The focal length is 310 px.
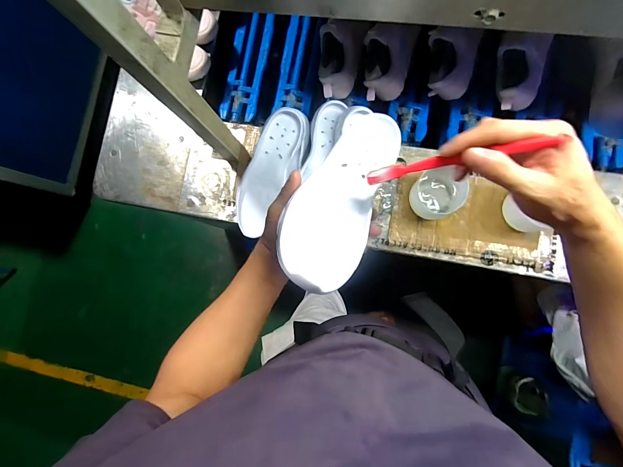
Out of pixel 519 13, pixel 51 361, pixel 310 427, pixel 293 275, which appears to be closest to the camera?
pixel 310 427

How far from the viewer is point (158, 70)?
41.6 cm

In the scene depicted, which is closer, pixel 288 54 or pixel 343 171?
pixel 343 171

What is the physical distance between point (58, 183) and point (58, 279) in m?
0.504

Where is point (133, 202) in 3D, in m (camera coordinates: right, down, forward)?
(-0.430, -0.076, 0.747)

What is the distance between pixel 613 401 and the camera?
0.928ft

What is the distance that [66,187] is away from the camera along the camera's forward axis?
139.0 centimetres

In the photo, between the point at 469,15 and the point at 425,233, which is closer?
the point at 469,15

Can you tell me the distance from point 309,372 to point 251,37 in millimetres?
838

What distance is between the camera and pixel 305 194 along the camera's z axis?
0.364 meters

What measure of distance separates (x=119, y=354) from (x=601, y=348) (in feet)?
5.547

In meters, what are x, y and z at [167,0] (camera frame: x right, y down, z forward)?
(-0.199, -0.323, 0.430)

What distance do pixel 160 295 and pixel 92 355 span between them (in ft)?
1.416

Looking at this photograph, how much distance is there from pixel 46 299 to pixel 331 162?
1.732 m

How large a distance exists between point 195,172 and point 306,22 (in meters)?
0.465

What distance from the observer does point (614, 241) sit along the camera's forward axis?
0.846 ft

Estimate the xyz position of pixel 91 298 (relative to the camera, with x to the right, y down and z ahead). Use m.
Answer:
(-1.028, 0.304, 1.446)

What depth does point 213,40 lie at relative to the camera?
29.48 inches

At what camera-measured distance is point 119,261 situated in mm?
1454

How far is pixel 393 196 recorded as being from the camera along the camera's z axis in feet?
2.187

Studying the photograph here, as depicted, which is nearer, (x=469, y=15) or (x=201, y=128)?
(x=469, y=15)

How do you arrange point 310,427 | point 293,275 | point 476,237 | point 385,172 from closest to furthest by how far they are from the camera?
point 310,427 < point 293,275 < point 385,172 < point 476,237

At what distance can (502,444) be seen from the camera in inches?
9.91
